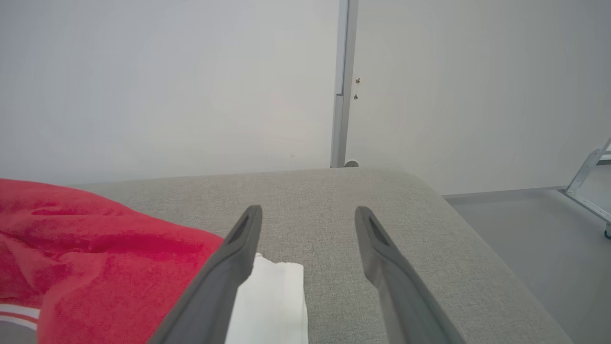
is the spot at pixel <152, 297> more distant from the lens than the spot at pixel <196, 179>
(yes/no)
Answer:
no
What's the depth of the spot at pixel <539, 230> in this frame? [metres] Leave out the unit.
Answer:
0.768
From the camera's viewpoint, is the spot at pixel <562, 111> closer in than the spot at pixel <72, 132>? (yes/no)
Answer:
no
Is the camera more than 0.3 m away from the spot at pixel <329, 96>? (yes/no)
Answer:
yes
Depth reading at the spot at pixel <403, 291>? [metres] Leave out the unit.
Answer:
0.066
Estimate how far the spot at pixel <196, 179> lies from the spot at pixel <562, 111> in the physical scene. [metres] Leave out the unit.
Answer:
0.993
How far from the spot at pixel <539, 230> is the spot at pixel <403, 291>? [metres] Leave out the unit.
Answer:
1.062
